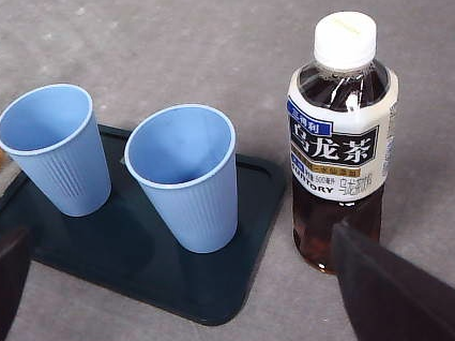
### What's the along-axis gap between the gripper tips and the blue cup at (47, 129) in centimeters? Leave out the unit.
30.9

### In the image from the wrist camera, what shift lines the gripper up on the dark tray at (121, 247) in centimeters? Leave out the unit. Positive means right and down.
(-5.2, 18.1)

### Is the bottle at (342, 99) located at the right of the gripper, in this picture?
Yes

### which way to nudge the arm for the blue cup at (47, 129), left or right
left

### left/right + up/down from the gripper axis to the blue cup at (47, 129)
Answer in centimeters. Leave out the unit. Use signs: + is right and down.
(-12.3, 9.2)

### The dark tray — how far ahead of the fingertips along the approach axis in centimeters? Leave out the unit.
25.2

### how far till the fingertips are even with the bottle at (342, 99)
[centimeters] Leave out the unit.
14.2

